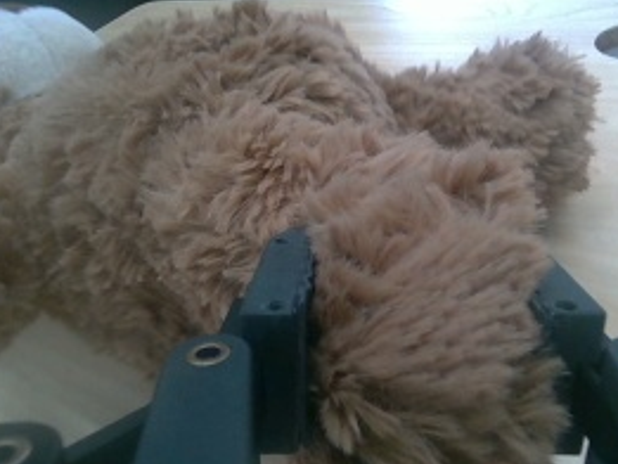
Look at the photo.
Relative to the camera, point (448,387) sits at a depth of 72 millimeters.
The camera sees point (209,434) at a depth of 56 millimeters.
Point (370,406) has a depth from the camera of 75 millimeters.
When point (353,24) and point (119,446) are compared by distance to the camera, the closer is point (119,446).
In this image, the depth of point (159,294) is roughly 150 millimeters.
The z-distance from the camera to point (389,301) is 81 millimeters.
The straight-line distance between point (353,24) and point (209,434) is 424 millimeters.
